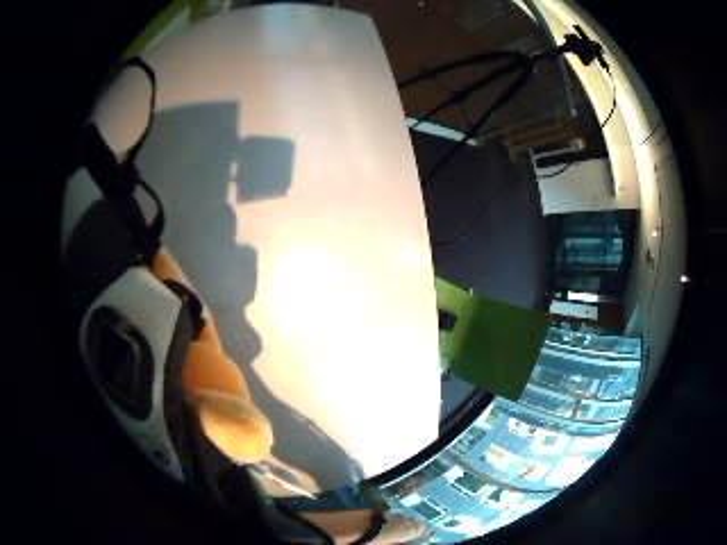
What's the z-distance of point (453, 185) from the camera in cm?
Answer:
133.3
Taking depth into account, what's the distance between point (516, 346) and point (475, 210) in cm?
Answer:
139.9
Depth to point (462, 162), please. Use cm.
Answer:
139.1
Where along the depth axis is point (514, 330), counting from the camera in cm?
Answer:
53.7
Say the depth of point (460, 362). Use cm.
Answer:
66.1
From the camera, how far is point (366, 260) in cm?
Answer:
14.4
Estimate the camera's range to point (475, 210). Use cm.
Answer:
149.9
